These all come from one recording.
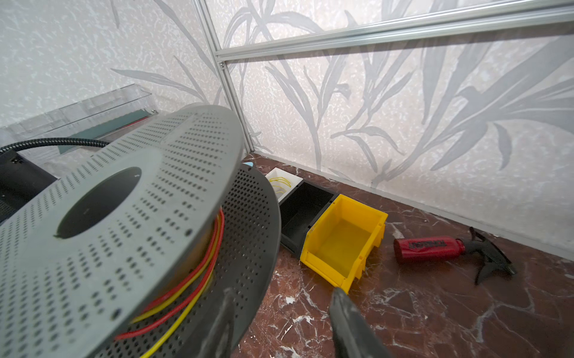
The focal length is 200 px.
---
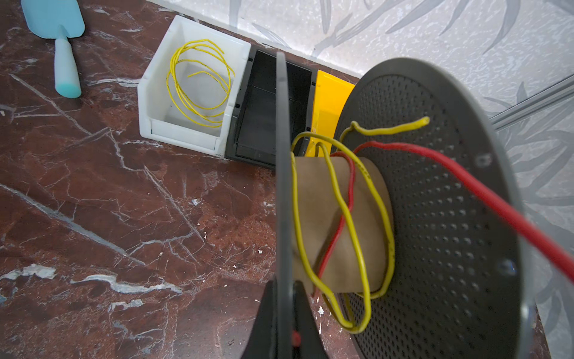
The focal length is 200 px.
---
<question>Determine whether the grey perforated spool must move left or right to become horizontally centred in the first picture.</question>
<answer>Right</answer>
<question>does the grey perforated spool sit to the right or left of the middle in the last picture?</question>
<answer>Right</answer>
